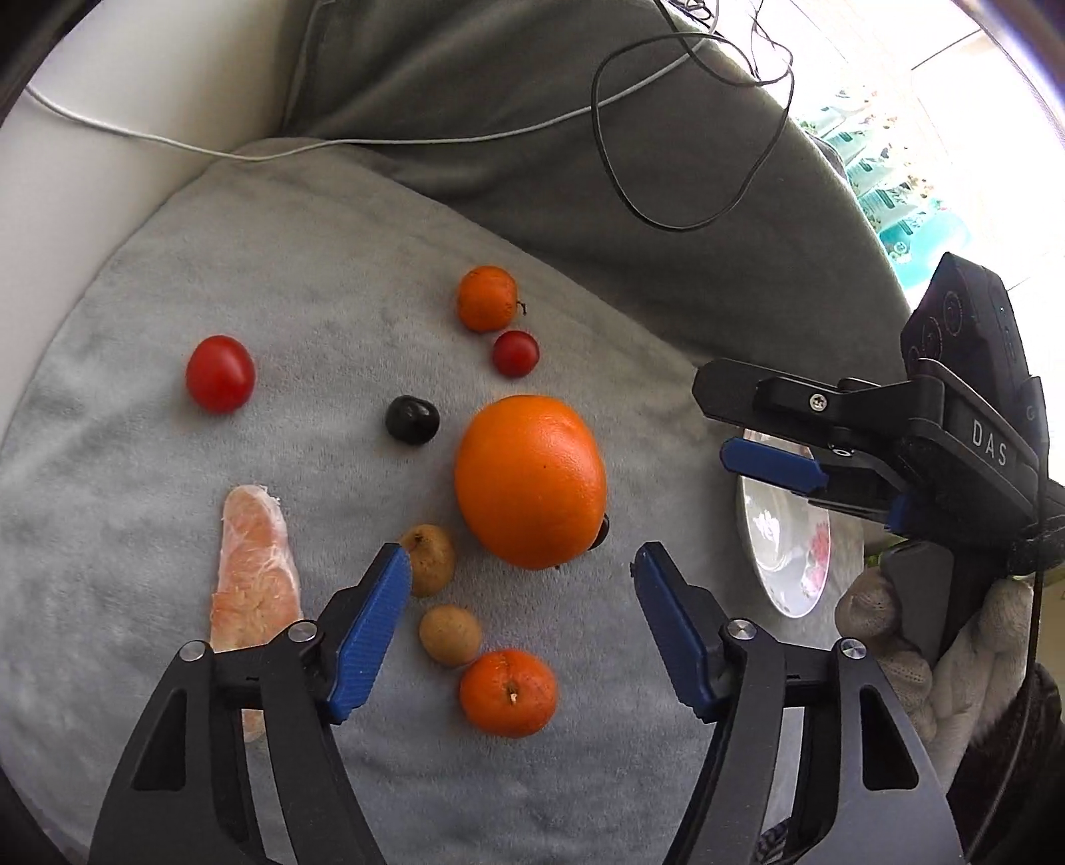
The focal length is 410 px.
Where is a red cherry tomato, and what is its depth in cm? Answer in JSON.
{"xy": [221, 372], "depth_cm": 12.7}
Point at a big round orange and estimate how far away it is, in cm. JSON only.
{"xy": [529, 480], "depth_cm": 14.9}
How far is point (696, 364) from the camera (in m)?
0.342
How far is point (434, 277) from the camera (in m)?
0.213
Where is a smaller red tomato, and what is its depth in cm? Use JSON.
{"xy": [514, 352], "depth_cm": 20.8}
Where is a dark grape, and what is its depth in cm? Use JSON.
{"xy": [413, 419], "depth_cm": 16.9}
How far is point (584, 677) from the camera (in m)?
0.184
